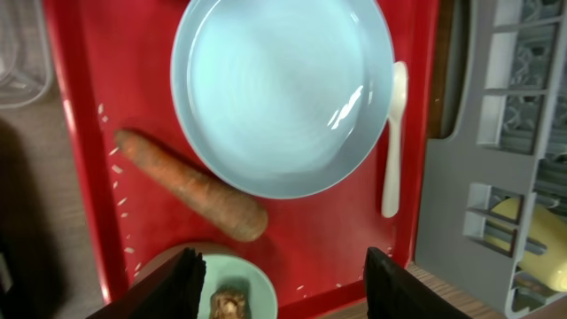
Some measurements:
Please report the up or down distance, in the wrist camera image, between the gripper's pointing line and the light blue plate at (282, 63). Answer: 1.6 inches up
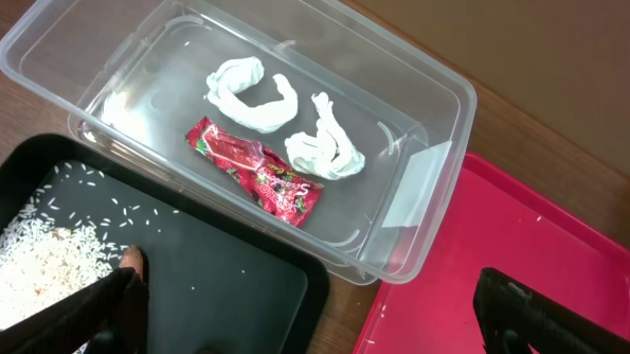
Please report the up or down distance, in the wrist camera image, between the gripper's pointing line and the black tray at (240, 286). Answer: 6.3 inches down
